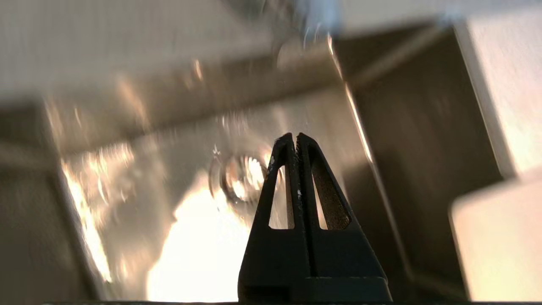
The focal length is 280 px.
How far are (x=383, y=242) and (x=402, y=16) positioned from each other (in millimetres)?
387

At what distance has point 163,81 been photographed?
24.9cm

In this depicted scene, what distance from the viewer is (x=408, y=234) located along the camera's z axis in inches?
19.86

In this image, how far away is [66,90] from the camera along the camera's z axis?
21.1 centimetres

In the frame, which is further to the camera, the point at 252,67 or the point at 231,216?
the point at 231,216

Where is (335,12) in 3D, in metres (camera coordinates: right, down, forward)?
(0.072, -0.160, 0.306)

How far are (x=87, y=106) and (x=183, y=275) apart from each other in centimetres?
28.3

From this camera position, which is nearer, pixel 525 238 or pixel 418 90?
pixel 525 238

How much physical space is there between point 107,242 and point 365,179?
0.44 metres

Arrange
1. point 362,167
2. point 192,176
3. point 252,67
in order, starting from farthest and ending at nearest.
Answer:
point 362,167, point 192,176, point 252,67

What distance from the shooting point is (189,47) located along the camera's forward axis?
0.25 m

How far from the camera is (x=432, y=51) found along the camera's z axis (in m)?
0.36

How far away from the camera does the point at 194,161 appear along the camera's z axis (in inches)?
17.18

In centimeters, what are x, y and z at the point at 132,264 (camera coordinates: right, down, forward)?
(-20.1, 15.6, 39.3)

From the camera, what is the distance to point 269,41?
27.3 centimetres

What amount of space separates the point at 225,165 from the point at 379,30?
29.1 cm

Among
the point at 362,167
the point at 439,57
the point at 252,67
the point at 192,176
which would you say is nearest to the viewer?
the point at 252,67

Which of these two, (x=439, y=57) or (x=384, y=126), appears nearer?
(x=439, y=57)

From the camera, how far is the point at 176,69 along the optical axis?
0.787 feet

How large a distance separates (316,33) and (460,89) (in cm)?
20.6

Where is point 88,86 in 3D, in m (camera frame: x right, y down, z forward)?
(-0.145, -0.055, 0.216)

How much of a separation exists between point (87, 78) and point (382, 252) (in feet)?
1.73

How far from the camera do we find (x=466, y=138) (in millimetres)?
359
